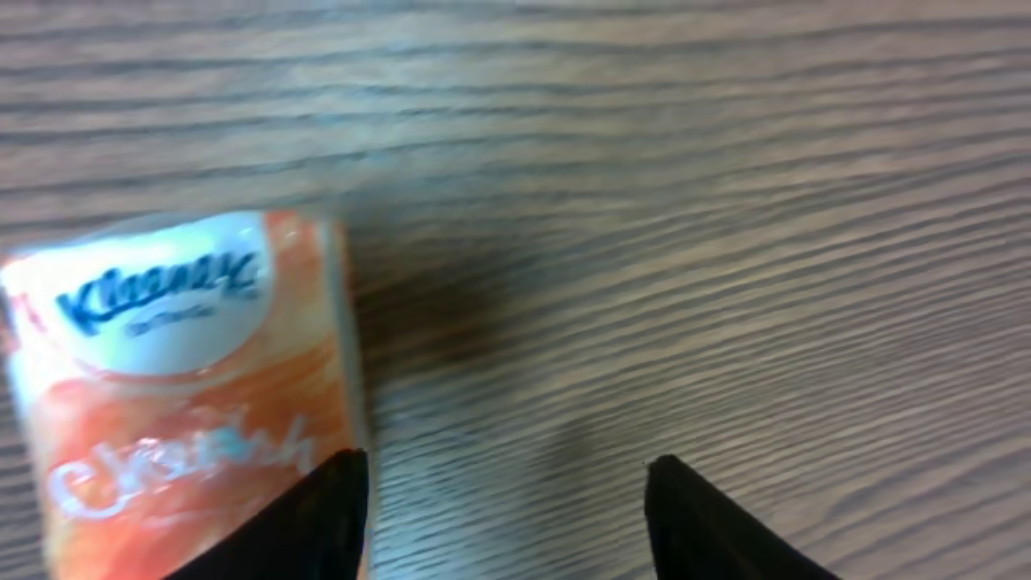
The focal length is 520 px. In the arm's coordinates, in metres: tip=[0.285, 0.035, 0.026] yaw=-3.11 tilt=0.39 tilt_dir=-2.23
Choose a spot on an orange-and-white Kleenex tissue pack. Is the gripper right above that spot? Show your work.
Orange-and-white Kleenex tissue pack: pixel (178, 387)
Spot straight below the gripper: (475, 412)
Gap right in the picture ≈ -0.054 m
Gap up in the picture ≈ 0.019 m
Picture right, in the arm's axes = (cos(yaw), sin(yaw)) = (cos(-3.11), sin(-3.11)) = (-1.000, -0.032)
Picture up, in the arm's axes = (-sin(yaw), cos(yaw)) = (0.032, -1.000)
Move = gap right · picture right + gap up · picture up = -0.054 · (-1.000, -0.032) + 0.019 · (0.032, -1.000) = (0.055, -0.017) m
Target = tip + move = (0.285, 0.035) + (0.055, -0.017) = (0.340, 0.018) m
Length of the move = √(0.055² + (-0.017)²) = 0.058 m
Lined up (within 0.02 m)? 0.058 ≥ 0.02, so no
